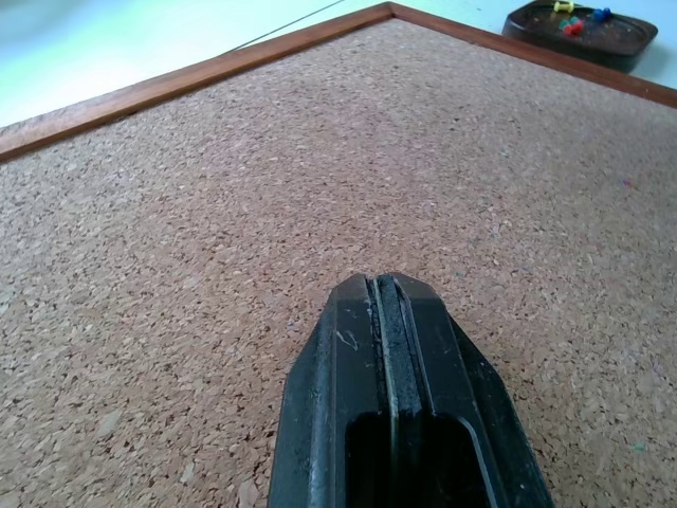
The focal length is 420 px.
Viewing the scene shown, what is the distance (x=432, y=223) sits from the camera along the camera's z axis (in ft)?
0.44

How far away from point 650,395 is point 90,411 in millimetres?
129

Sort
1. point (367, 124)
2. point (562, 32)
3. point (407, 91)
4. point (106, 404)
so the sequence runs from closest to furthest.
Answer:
1. point (106, 404)
2. point (367, 124)
3. point (407, 91)
4. point (562, 32)

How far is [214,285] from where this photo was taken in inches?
4.49

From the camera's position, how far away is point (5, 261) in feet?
0.38

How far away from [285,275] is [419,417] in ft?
0.22

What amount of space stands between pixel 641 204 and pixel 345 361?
14.1 centimetres

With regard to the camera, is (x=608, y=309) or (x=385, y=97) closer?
(x=608, y=309)

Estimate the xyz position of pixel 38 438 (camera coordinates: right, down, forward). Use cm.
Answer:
(-6.2, 3.7, 8.5)

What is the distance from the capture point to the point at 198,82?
191 mm

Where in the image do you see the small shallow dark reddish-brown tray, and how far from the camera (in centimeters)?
[577, 26], 26.7 centimeters

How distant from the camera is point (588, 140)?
176mm

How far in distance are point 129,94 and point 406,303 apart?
164 mm

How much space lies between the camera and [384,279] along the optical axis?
0.10 meters

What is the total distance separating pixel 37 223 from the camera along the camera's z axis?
12.7 centimetres

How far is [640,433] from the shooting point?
0.301ft

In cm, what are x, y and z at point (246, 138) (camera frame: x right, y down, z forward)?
(-3.6, -4.8, 16.4)

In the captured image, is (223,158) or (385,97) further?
(385,97)
